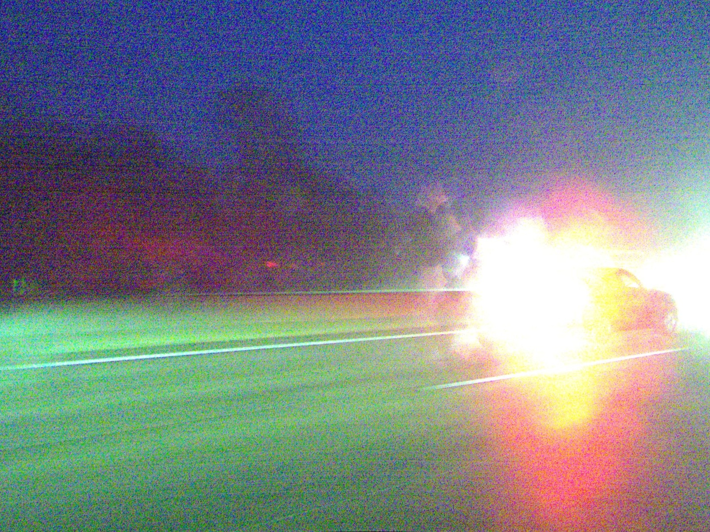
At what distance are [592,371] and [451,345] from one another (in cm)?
270

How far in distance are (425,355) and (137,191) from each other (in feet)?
127

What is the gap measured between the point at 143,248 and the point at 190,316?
1173 inches

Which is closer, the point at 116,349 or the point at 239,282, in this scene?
the point at 116,349

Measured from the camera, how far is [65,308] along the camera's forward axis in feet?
27.4

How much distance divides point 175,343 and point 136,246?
30.1 metres

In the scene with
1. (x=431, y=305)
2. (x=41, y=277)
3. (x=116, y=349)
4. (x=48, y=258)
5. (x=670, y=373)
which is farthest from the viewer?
(x=41, y=277)

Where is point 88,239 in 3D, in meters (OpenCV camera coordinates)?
(-20.12, -1.91, 33.98)

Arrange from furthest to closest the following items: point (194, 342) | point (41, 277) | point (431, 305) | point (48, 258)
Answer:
point (41, 277)
point (48, 258)
point (431, 305)
point (194, 342)

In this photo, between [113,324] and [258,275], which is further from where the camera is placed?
[258,275]

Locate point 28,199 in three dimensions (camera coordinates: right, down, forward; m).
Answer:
(-23.97, -4.70, 33.24)

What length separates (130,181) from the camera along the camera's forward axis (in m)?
38.6

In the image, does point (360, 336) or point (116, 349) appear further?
point (360, 336)

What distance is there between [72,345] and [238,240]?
1239 inches

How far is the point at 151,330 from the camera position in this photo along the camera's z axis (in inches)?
350

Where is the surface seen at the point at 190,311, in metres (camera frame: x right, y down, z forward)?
(-3.45, 0.93, 9.35)

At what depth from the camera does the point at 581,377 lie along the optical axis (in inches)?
243

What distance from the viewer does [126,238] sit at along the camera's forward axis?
115 feet

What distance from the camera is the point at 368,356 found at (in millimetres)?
7429

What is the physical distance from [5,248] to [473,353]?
4398 centimetres

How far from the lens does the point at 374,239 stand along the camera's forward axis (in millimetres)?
45498

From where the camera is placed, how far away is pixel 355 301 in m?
11.2

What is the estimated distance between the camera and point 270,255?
40.5 m
